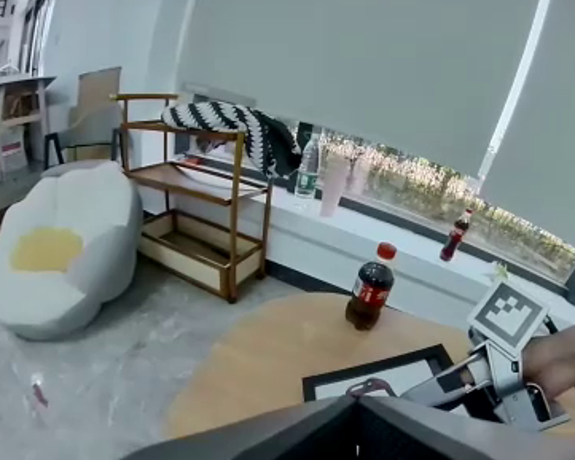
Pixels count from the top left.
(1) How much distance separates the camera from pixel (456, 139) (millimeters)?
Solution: Its depth is about 829 mm.
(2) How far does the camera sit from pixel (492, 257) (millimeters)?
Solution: Maybe 907 mm.
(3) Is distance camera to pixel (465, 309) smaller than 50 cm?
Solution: no
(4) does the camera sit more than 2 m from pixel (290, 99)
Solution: no
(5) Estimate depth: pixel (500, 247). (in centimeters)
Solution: Approximately 93.3 cm.
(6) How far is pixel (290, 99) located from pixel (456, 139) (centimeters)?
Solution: It comes to 76.3 cm.
